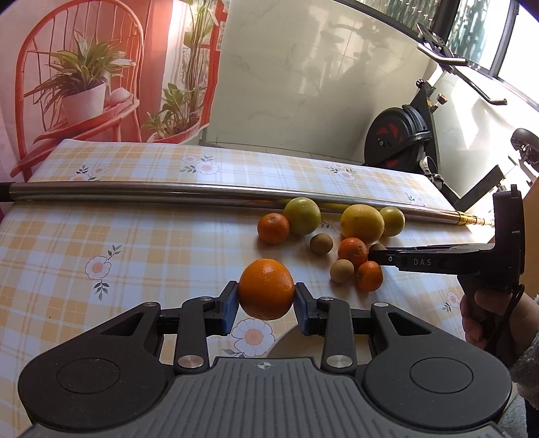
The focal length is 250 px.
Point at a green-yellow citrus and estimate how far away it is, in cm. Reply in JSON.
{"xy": [302, 215], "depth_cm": 30.2}
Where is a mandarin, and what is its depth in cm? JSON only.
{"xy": [273, 228], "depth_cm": 29.0}
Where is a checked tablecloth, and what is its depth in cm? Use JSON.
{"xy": [135, 242], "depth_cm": 26.0}
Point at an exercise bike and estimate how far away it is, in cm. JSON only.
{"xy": [404, 134], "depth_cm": 107.5}
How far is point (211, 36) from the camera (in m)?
0.788
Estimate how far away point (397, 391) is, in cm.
4.4
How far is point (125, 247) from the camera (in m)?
0.251
